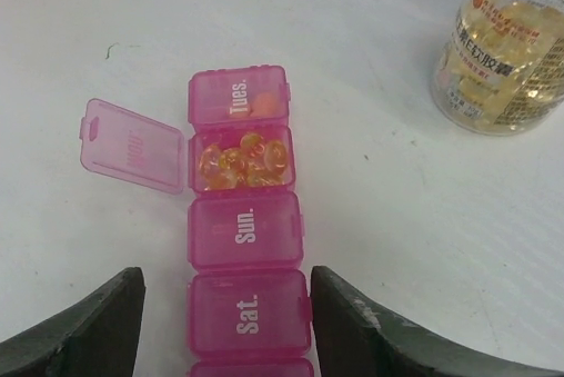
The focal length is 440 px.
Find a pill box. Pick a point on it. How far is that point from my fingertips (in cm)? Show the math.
Where the fingertips would meet: at (225, 276), depth ≈ 14.9 cm
Pill box: at (245, 315), depth ≈ 13.9 cm
Ahead = object depth − fingertip depth = 13.9 − 14.9 = -1.0 cm
Right of the fingertips ≈ 0.7 cm
Down from the fingertips ≈ 1.1 cm
Total distance = √(ahead² + right² + down²) = √((-1.0)² + 0.7² + 1.1²) = 1.6 cm
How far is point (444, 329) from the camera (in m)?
0.152
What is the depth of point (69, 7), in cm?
23.3
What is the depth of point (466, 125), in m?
0.178
